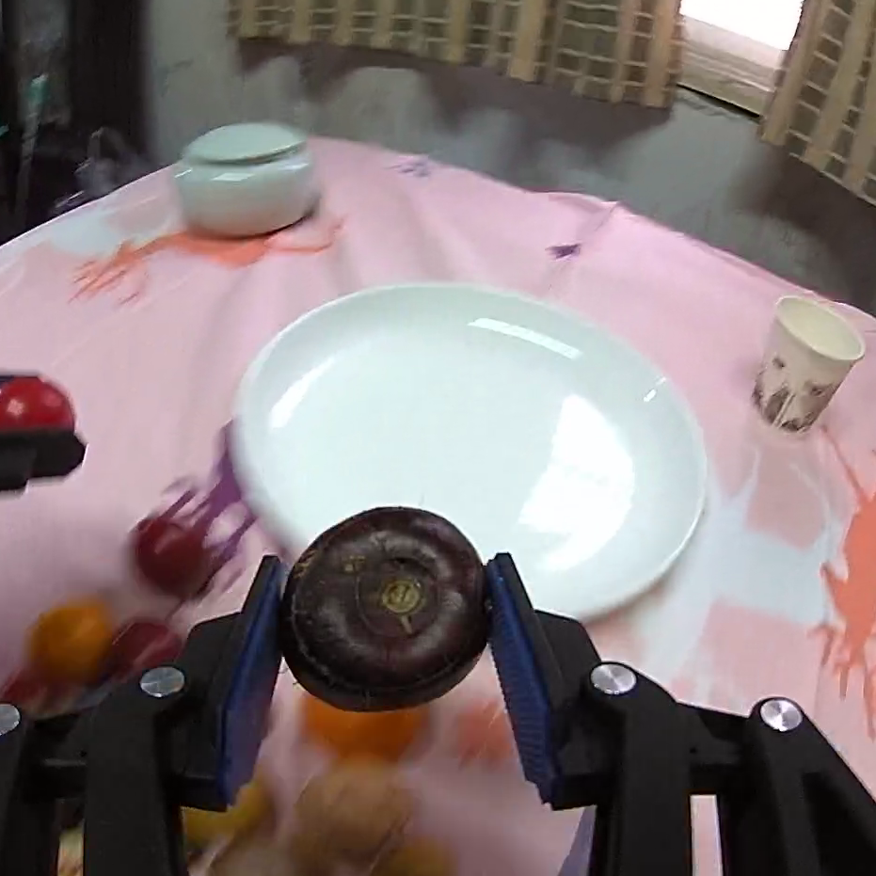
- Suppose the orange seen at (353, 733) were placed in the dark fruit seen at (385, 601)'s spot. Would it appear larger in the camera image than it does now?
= yes
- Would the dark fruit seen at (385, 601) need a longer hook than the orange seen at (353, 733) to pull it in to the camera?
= no
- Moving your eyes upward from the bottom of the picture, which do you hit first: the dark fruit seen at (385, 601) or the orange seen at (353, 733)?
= the orange
